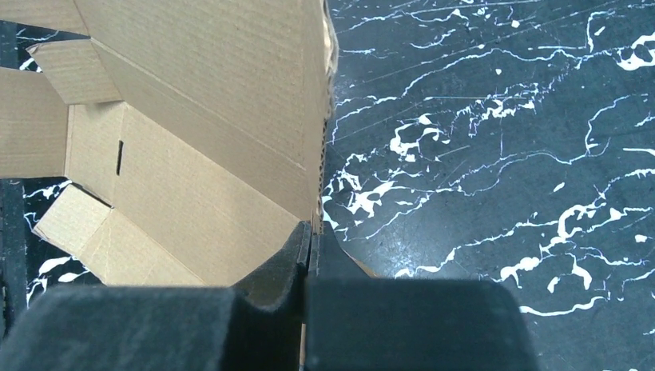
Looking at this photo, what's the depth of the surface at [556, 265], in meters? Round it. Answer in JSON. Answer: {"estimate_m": 0.23}
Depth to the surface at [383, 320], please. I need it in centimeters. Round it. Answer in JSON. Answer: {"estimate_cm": 3}
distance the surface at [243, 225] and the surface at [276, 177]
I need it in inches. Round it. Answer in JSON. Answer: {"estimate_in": 2}
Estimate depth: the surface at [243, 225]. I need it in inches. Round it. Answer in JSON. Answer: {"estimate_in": 8}
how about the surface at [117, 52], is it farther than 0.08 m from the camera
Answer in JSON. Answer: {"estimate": true}
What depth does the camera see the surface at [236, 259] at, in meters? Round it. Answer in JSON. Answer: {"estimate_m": 0.22}
